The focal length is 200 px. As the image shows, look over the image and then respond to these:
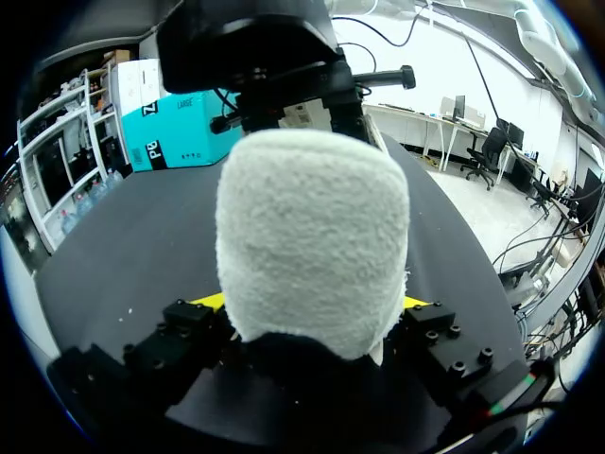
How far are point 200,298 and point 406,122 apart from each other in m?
3.38

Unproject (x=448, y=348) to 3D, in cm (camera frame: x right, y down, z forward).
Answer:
(4.9, 4.4, 4.5)

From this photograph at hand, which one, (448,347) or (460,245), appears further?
(460,245)

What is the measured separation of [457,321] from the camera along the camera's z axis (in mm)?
106

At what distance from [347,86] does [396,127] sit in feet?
10.73

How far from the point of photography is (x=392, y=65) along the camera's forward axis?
2.04 m

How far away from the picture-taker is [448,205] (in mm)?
236

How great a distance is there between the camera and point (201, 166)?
337 millimetres

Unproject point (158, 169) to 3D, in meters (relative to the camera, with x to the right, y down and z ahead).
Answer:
(-0.338, -0.120, 0.349)

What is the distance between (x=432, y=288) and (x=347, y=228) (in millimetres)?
137

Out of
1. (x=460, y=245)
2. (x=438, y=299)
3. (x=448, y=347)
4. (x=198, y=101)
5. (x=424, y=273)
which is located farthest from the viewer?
(x=198, y=101)

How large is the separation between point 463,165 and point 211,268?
3.54 metres

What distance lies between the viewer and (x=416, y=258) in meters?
0.16

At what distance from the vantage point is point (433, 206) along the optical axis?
230mm

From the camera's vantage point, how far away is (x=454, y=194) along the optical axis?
1821mm

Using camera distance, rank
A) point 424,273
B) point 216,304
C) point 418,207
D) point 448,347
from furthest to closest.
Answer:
point 418,207
point 424,273
point 216,304
point 448,347

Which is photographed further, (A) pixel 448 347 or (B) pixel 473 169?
(B) pixel 473 169

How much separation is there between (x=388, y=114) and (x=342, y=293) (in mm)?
3275

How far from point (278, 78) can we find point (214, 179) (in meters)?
0.24

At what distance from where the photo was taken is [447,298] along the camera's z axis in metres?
0.12

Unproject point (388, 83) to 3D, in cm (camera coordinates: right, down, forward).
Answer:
(4.7, -7.9, 8.6)

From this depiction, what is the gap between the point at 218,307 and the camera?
0.08m

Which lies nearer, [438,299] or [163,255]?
[438,299]
